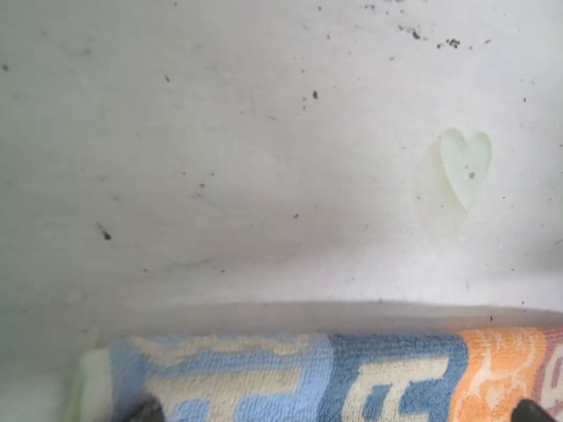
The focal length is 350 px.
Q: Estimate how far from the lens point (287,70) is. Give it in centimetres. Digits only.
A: 11.4
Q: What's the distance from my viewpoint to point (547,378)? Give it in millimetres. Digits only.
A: 164
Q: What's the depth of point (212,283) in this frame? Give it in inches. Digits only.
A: 4.3
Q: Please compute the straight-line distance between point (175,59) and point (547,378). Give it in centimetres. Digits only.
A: 21.6
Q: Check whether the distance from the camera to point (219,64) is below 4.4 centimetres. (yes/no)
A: no
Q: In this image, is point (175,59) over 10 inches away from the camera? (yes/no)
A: no
